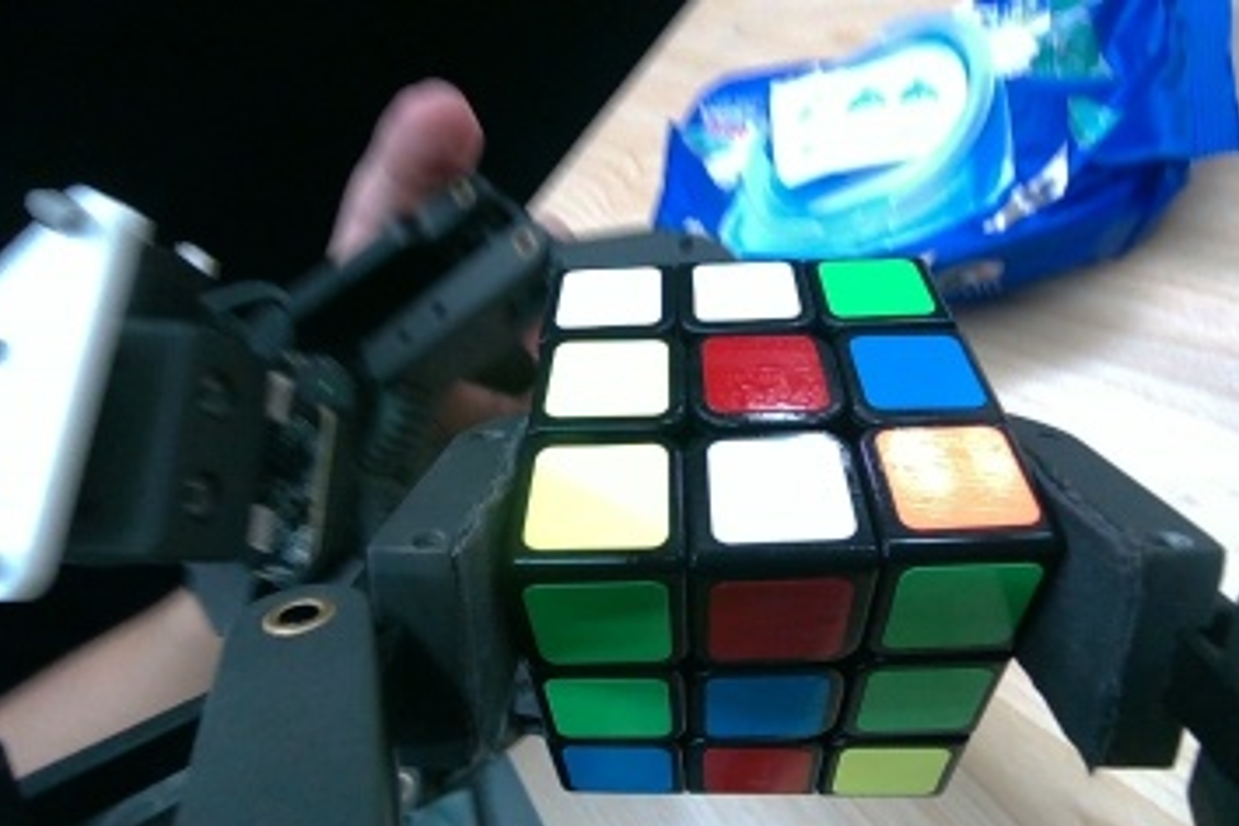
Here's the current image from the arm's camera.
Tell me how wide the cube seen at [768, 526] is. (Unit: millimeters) About 56 millimeters.
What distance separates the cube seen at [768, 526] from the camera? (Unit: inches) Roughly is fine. About 3 inches.
